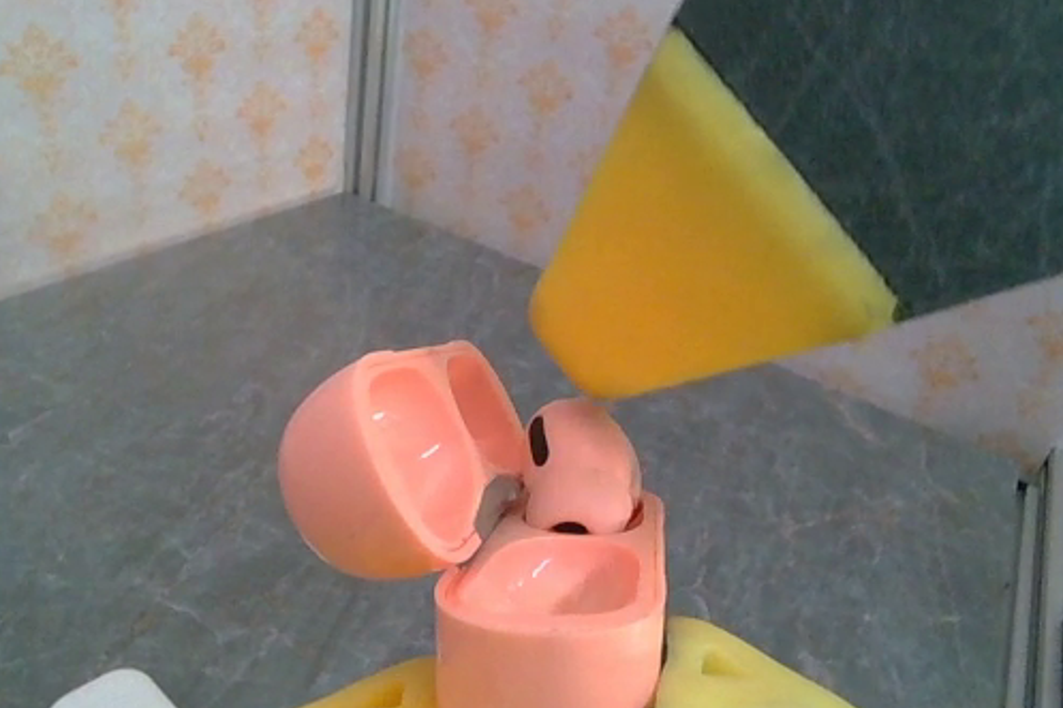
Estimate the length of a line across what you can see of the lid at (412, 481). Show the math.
Physical size ≈ 2.0 cm
Opposite edges: (353, 364), (454, 564)
Size in the image = √((454 − 353)² + (564 − 364)²) = 224 px
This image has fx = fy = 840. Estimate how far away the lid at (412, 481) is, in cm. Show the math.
Depth = focal length × physical size ÷ size in the image = 840 × 2.0 ÷ 224 = 7.5 cm
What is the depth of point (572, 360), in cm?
10.4
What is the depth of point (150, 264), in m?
0.711
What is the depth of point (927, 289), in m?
0.076
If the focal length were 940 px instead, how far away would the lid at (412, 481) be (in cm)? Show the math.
Depth = focal length × physical size ÷ size in the image = 940 × 2.0 ÷ 224 = 8.4 cm
